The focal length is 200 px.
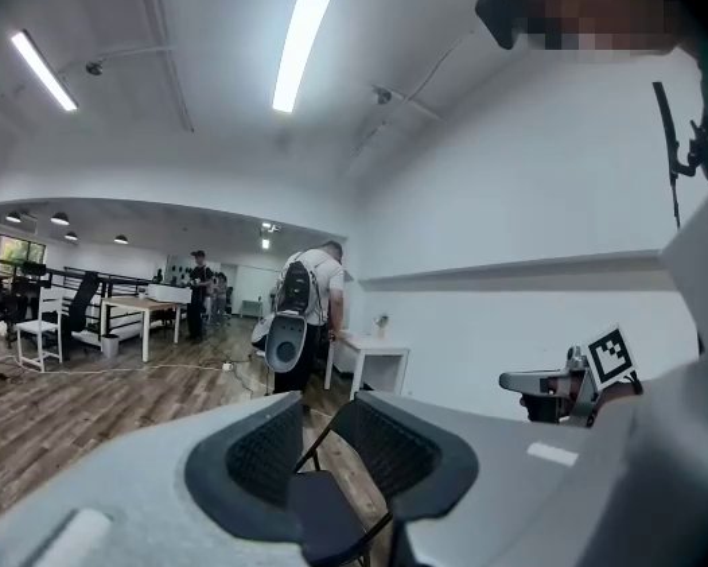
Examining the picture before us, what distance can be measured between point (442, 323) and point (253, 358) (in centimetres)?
296.6

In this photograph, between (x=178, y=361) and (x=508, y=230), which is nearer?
(x=508, y=230)

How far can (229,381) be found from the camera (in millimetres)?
2030

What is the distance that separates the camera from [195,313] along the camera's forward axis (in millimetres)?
3168

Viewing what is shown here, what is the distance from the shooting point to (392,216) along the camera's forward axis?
2460 millimetres

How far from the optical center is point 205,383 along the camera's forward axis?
1815 mm

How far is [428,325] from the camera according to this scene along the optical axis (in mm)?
1874

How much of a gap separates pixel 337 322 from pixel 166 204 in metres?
2.909

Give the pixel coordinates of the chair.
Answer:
[326,520]

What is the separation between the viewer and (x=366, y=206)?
3149 millimetres

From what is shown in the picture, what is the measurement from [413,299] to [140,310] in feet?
10.939

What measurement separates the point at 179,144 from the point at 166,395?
3481 millimetres

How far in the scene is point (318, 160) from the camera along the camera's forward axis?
3.045 meters

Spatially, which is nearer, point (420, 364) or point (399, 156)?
point (420, 364)

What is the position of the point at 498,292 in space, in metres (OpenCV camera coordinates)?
(1.033, 0.057, 1.319)

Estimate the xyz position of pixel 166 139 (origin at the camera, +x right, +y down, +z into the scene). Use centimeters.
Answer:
(-281.8, -234.2, 199.8)

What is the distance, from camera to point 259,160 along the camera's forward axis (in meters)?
2.642
